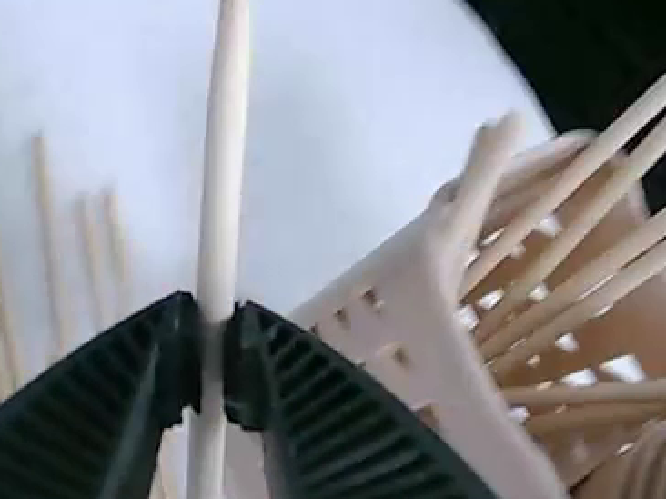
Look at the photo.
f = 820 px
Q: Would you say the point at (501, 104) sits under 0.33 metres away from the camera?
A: no
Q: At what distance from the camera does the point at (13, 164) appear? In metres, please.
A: Somewhere near 0.299 metres.
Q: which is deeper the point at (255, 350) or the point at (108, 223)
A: The point at (108, 223) lies farther out.
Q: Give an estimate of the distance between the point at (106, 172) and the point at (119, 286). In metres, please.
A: approx 0.047 metres
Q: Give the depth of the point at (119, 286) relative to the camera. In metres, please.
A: That's 0.304 metres.
